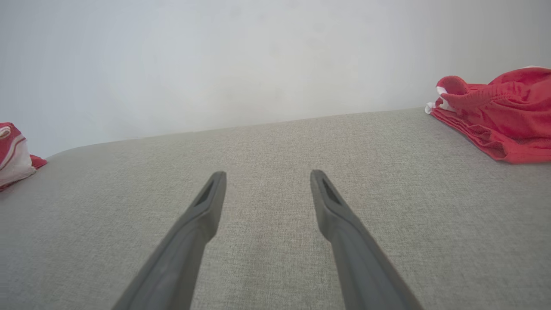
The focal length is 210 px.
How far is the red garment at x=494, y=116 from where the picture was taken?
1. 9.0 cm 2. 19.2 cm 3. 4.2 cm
2
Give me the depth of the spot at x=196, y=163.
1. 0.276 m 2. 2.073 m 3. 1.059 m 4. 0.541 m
1
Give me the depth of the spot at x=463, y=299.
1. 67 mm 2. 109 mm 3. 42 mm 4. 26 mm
2
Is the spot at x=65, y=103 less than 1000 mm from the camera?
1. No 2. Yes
2
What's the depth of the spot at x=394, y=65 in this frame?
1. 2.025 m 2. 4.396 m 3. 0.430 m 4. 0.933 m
3
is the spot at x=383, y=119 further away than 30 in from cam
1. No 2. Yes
1
